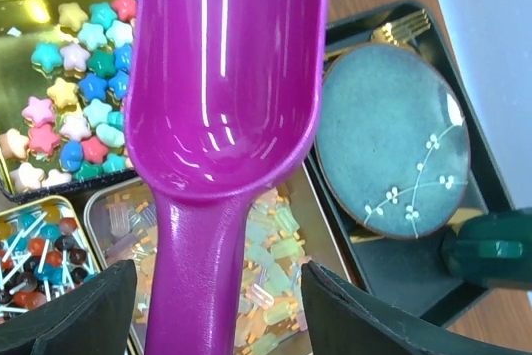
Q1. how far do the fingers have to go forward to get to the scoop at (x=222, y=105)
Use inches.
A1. Something like 1.1 in.

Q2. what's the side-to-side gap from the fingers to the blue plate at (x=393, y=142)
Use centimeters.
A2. 19.3 cm right.

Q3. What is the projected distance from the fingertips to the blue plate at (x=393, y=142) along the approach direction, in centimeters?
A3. About 26.2 cm.

